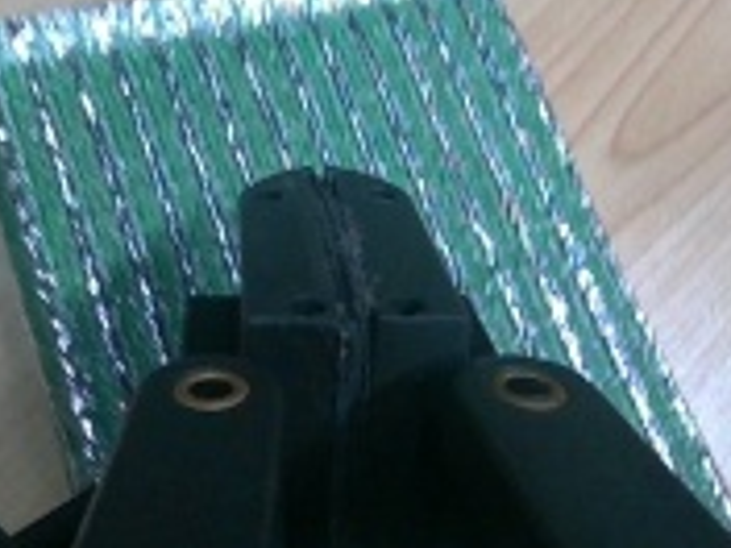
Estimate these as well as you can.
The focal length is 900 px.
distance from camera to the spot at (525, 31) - 16.7 cm
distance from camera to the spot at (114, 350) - 11.9 cm
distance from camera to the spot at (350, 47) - 14.4 cm
